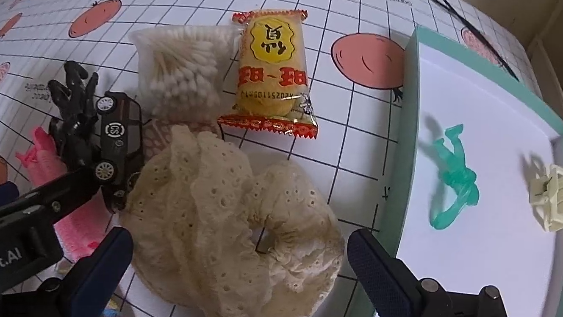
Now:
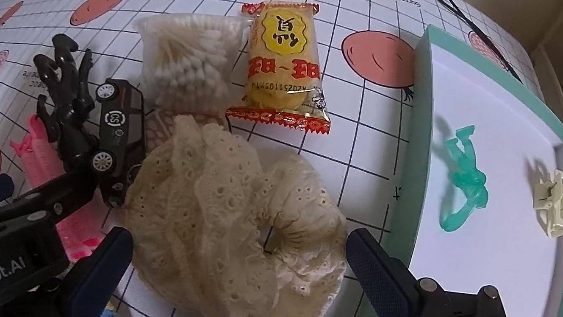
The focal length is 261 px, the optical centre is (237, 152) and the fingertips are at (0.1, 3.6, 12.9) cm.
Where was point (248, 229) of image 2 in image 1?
[240, 227]
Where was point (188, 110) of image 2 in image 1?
[182, 120]
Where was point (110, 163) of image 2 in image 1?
[112, 172]
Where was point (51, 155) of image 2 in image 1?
[55, 164]
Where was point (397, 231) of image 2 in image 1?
[385, 230]
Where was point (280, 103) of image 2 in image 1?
[269, 110]
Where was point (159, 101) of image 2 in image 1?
[155, 111]
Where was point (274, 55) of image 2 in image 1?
[263, 64]
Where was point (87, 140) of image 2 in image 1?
[89, 148]
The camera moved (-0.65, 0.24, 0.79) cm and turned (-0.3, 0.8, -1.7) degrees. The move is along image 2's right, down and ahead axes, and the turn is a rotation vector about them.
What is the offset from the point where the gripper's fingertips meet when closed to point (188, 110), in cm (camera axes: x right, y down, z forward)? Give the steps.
In image 1: (182, 120)
Lens distortion: small
With the camera's turn undone = (182, 120) rotated by (0.3, -0.8, 1.7) degrees = (179, 117)
Shift in x = 179 - 188 = -9 px, too small to triangulate
Depth ≈ 14.9 cm
Right of the camera = (x - centre x) · depth / focal length = (188 - 237) · 14.9 / 261 = -2.8 cm
Down from the camera = (y - centre y) · depth / focal length = (110 - 152) · 14.9 / 261 = -2.4 cm
Offset = (right, down, depth) - fingertips = (-2.8, -2.4, 14.9) - (0.1, 3.6, 12.9) = (-2.9, -6.0, 2.0) cm
Is that point where the fingertips would close? no
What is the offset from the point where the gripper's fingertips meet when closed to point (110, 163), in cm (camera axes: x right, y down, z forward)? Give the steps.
In image 1: (112, 172)
Lens distortion: small
With the camera's turn undone = (112, 172) rotated by (0.3, -0.8, 1.7) degrees = (107, 167)
Shift in y = 167 - 163 = 4 px, too small to triangulate
Depth ≈ 11.3 cm
Right of the camera ≈ -6.0 cm
Down from the camera ≈ 0.5 cm
Offset = (right, down, depth) - fingertips = (-6.0, 0.5, 11.3) - (0.1, 3.6, 12.9) = (-6.1, -3.1, -1.6) cm
Is that point where the fingertips would close? no
